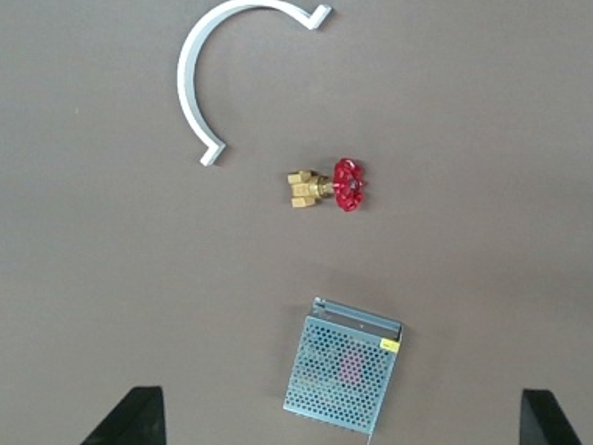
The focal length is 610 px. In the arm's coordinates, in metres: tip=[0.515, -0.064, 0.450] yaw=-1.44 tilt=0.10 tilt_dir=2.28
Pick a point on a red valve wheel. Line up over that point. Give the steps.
Red valve wheel: pixel (349, 173)
Going straight down, the gripper lands at: (409, 190)
Gap right in the picture ≈ -0.056 m
Gap up in the picture ≈ 0.022 m
Picture right, in the arm's axes = (cos(yaw), sin(yaw)) = (cos(-1.44), sin(-1.44)) = (0.130, -0.991)
Picture up, in the arm's axes = (-sin(yaw), cos(yaw)) = (0.991, 0.130)
Move = gap right × picture right + gap up × picture up = -0.056 × (0.130, -0.991) + 0.022 × (0.991, 0.130) = (0.015, 0.058) m
New position = tip + move = (0.515, -0.064) + (0.015, 0.058) = (0.530, -0.006) m
Length of the move = √(0.015² + 0.058²) = 0.060 m
Lined up already (within 0.02 m)? 0.060 ≥ 0.02, so no
